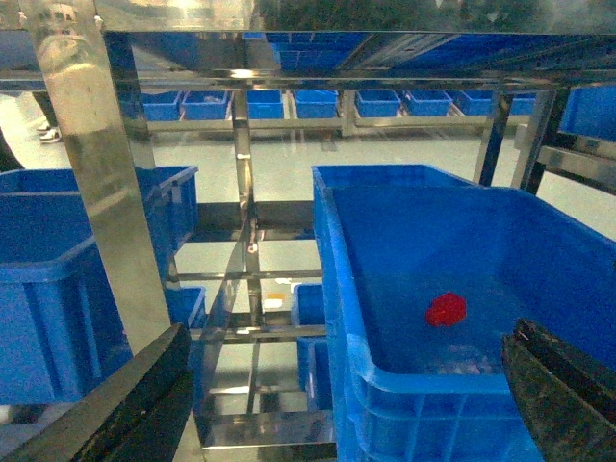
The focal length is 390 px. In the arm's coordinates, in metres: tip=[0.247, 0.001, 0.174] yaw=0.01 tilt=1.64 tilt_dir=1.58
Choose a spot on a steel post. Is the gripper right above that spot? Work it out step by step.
Steel post: pixel (97, 192)
Spot straight below the gripper: below the picture
Offset right in the picture ≈ -0.143 m
Offset up in the picture ≈ 0.152 m
Picture right, in the arm's axes = (cos(yaw), sin(yaw)) = (cos(0.01), sin(0.01)) = (1.000, 0.010)
Picture up, in the arm's axes = (-sin(yaw), cos(yaw)) = (-0.010, 1.000)
Move = offset right × picture right + offset up × picture up = -0.143 × (1.000, 0.010) + 0.152 × (-0.010, 1.000) = (-0.145, 0.151) m
New position = tip + move = (0.247, 0.001) + (-0.145, 0.151) = (0.102, 0.152) m
Distance to move = √((-0.145)² + 0.151²) = 0.209 m
Lined up (within 0.02 m)? 0.209 ≥ 0.02, so no
